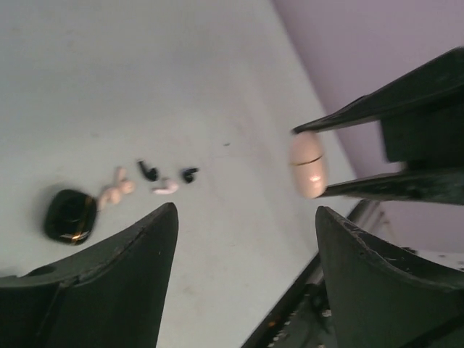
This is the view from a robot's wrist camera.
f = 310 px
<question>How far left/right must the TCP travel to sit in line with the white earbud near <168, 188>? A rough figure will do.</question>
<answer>10 cm left</answer>
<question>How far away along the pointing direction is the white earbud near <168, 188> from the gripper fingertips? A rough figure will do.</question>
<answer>16 cm</answer>
